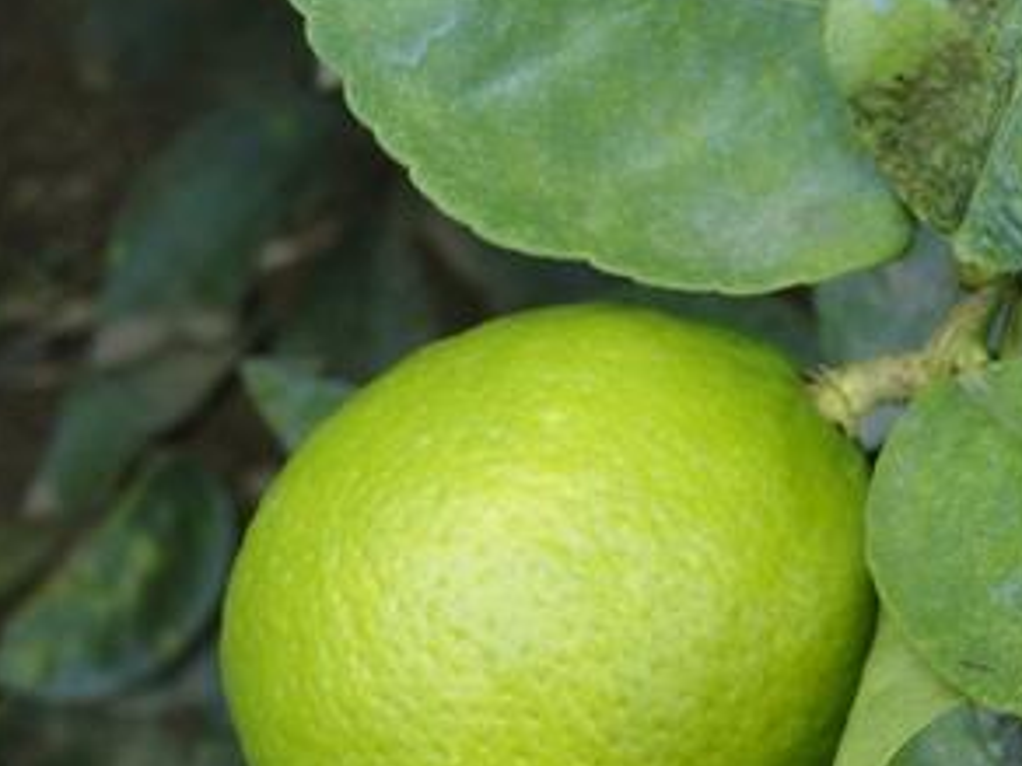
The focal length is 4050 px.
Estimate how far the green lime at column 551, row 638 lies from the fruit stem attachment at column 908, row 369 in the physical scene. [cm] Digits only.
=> 4.5
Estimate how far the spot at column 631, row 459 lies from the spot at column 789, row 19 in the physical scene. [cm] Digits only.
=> 4.7
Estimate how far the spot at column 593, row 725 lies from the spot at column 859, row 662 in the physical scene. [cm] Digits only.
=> 2.8
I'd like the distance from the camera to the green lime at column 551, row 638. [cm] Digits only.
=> 34.9
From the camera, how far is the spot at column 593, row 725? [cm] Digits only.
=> 35.0
